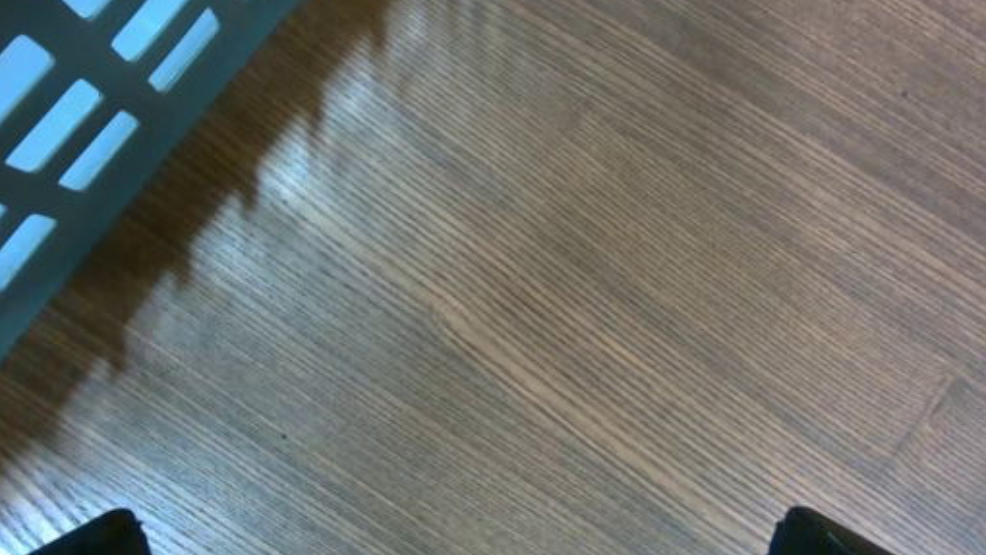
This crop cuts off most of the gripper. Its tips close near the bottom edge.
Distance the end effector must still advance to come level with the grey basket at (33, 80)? Around 7.4 centimetres.
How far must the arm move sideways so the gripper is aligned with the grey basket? Left: 9.4 centimetres.
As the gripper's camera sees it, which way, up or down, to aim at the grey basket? Up.
